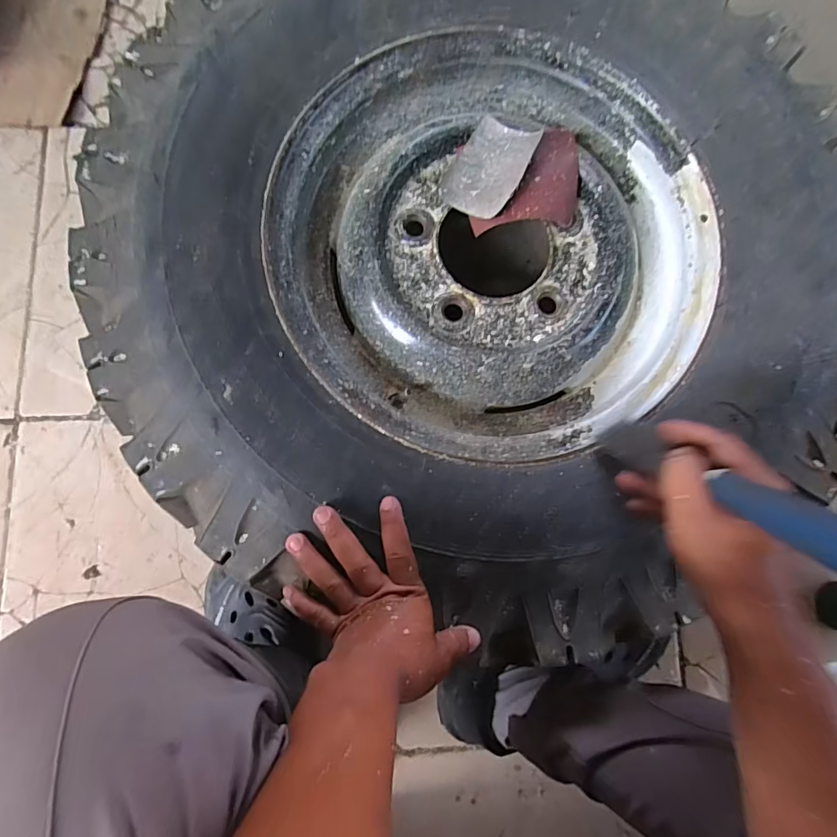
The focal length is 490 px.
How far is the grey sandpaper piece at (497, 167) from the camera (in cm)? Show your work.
Endpoints: (524, 118), (468, 216)
Actual size ≈ 11.1 cm
Apparent size = √((524 − 468)² + (216 − 118)²) = 113 px
Depth = focal length × actual size ÷ apparent size = 490 × 11.1 ÷ 113 = 48.1 cm
